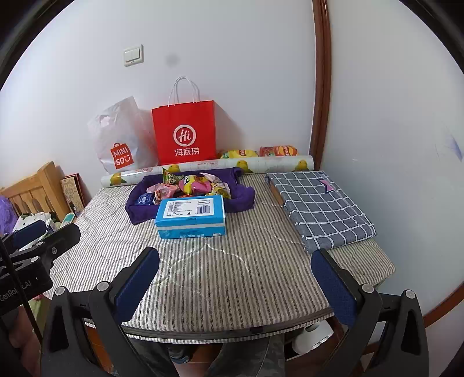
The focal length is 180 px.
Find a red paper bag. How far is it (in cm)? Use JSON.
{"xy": [184, 127], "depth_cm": 59.1}
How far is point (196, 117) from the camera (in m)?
0.577
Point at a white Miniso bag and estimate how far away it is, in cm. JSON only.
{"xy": [121, 132], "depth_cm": 52.2}
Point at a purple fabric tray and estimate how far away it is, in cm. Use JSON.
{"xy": [242, 200], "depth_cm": 46.7}
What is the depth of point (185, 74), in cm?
56.1
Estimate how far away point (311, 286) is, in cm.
28.4
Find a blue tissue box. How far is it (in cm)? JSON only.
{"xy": [197, 216], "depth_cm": 37.4}
